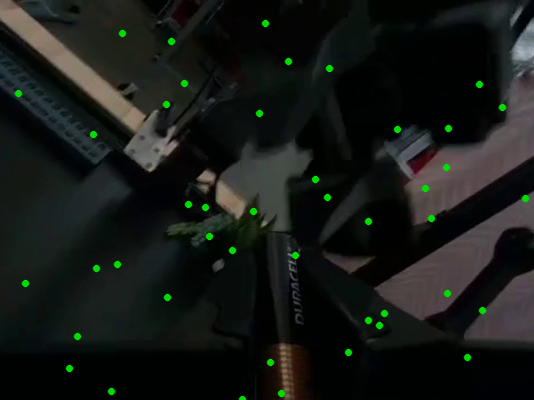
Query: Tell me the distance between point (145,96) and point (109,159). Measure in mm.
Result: Approx. 2100 millimetres.
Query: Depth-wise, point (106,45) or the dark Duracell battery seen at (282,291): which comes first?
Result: The dark Duracell battery seen at (282,291).
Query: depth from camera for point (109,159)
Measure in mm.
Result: Approx. 493 millimetres.
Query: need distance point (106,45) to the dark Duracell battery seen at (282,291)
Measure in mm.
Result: Approx. 2846 millimetres.
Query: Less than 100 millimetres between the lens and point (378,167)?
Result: No.
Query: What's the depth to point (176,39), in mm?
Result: Approx. 3340 millimetres.
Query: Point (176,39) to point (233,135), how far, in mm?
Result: Approx. 3290 millimetres.
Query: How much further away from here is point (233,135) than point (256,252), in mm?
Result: Approx. 388 millimetres.
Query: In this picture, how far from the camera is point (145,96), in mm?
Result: Approx. 2397 millimetres.
